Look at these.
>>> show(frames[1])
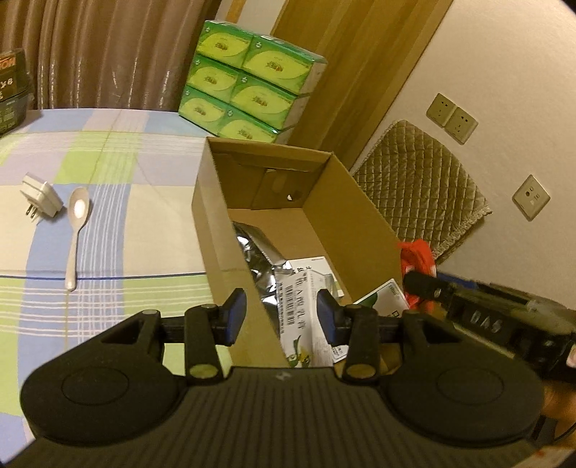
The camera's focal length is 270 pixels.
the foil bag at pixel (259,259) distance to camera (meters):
0.295
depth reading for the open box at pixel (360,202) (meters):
0.383
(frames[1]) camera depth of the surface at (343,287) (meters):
0.413
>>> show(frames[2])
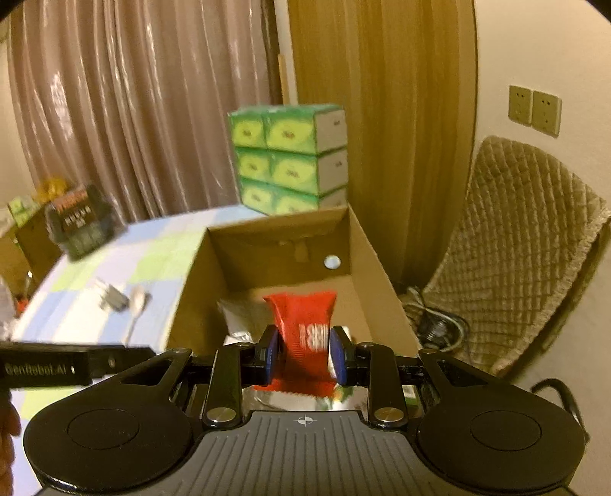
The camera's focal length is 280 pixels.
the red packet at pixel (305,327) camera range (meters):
0.140
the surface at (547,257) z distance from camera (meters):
0.407
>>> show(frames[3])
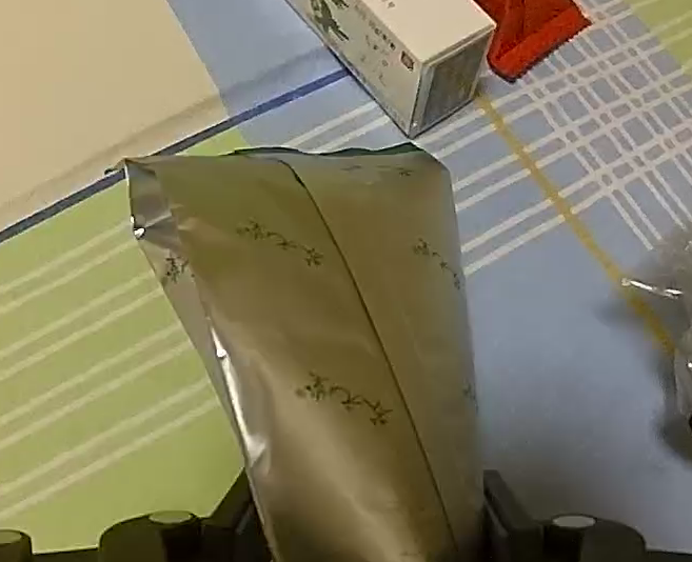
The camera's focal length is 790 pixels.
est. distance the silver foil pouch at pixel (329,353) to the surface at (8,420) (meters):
0.120
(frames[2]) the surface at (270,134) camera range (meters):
0.527
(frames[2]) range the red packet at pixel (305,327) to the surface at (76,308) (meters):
0.604
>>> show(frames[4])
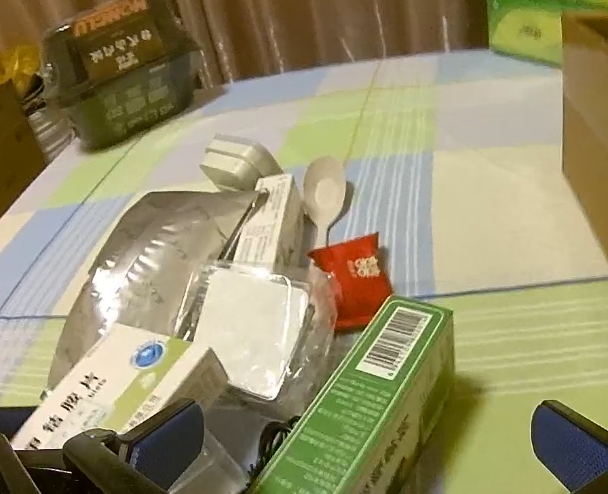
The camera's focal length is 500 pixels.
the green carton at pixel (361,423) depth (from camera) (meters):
0.166
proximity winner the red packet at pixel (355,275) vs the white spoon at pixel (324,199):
red packet
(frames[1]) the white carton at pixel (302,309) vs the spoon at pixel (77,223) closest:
white carton
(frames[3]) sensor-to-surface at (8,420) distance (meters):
0.196
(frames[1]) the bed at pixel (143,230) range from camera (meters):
0.345
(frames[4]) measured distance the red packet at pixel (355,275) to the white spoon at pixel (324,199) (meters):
0.107
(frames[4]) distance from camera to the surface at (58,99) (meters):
0.565
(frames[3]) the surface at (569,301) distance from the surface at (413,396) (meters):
0.110
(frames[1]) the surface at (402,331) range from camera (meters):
0.087
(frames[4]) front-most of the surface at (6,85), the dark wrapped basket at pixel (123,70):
dark wrapped basket at pixel (123,70)
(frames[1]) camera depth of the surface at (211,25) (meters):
0.431
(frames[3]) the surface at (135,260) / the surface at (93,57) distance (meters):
0.074
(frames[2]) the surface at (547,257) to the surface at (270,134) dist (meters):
0.604
